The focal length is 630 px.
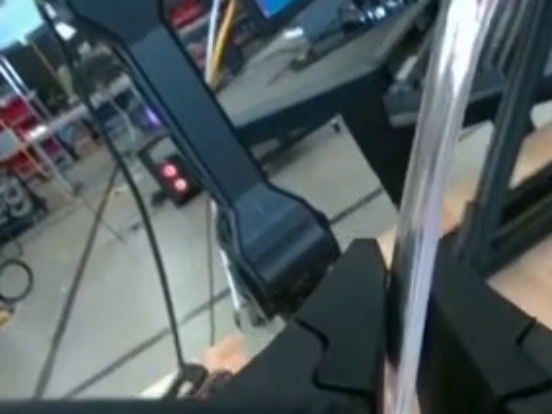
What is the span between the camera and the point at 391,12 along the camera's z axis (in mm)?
956

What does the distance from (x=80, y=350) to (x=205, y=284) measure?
2.481ft

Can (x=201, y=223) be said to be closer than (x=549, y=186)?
No

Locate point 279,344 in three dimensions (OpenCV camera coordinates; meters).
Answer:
(0.001, 0.015, 0.071)

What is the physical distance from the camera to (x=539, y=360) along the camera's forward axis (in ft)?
0.211

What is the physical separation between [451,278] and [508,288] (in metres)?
0.460

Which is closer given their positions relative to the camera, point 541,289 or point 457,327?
point 457,327

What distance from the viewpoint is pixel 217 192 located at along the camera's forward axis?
1.569ft

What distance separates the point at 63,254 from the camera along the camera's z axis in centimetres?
494.9

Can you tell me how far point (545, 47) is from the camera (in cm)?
48.6

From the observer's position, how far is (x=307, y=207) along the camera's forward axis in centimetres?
50.3

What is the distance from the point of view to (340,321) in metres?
0.076

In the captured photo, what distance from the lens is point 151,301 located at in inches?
131.68

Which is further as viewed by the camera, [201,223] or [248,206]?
[201,223]

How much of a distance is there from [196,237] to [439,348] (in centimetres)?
363.1

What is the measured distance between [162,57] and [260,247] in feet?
0.515

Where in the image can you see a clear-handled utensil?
(461, 55)

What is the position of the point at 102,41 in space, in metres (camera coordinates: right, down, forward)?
(-0.114, -0.110, 0.425)
